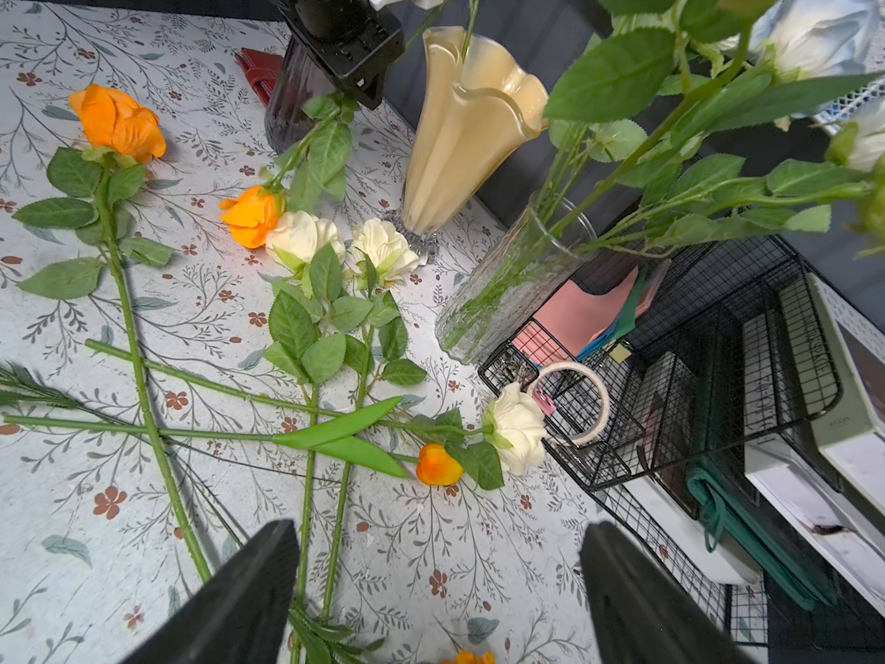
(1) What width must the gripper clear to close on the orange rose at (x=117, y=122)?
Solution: ~2.0 inches
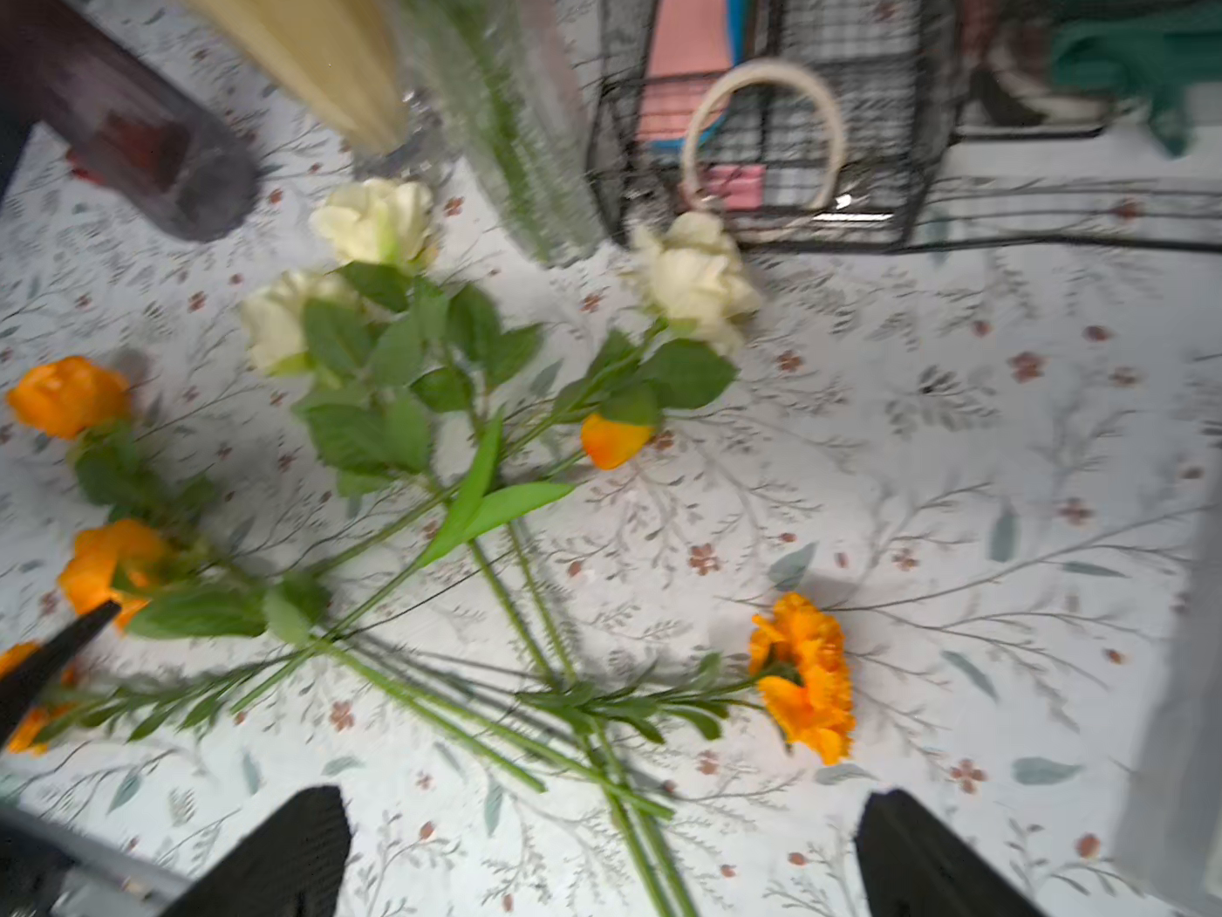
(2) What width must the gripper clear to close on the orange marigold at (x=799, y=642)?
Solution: ~1.6 inches
